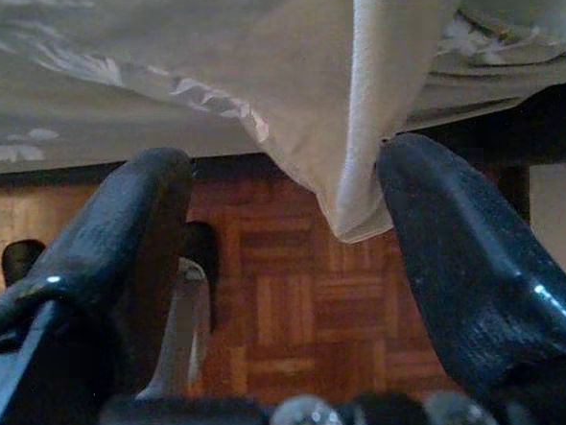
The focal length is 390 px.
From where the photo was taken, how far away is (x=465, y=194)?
0.214 feet

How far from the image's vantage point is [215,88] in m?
0.195

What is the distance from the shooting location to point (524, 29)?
0.236 m

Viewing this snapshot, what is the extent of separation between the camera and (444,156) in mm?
76

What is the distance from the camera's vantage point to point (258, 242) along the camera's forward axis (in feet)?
2.248

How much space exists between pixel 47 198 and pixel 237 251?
320 mm

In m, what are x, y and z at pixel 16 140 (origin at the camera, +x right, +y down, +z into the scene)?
(-0.223, -0.060, 0.320)

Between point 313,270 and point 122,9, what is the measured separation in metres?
0.588

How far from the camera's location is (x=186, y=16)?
5.57 inches

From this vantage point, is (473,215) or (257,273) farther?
(257,273)

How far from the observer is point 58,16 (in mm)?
160

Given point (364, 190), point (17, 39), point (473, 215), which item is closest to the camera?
point (473, 215)

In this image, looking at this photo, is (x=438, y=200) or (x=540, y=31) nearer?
(x=438, y=200)

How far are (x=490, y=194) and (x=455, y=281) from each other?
16mm

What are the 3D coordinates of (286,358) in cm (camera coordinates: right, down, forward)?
(0.5, 26.1, 69.6)

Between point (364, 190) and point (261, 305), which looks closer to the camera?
point (364, 190)

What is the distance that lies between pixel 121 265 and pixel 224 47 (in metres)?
0.126

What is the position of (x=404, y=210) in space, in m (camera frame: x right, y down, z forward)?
(0.027, -0.001, 0.086)

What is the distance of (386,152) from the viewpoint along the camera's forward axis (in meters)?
0.095

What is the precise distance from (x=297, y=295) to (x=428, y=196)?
638 millimetres

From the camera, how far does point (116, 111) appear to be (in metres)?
0.269

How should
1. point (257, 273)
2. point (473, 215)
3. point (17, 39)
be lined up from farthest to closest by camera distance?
point (257, 273), point (17, 39), point (473, 215)

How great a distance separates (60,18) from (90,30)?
0.012 meters
